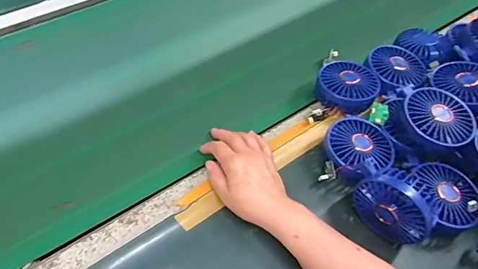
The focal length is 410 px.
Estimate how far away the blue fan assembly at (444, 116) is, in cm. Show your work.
Edge pixels: (403, 120), (476, 120)
Physical size ≈ 9.6 cm
Size in pixels = 476 - 403 = 73 px
Distance = focal length · physical size / size in pixels = 410 · 9.6 / 73 = 53.9 cm
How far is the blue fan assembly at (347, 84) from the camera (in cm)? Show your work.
Edge pixels: (315, 87), (381, 87)
Physical size ≈ 10.0 cm
Size in pixels = 381 - 315 = 66 px
Distance = focal length · physical size / size in pixels = 410 · 10.0 / 66 = 62.1 cm
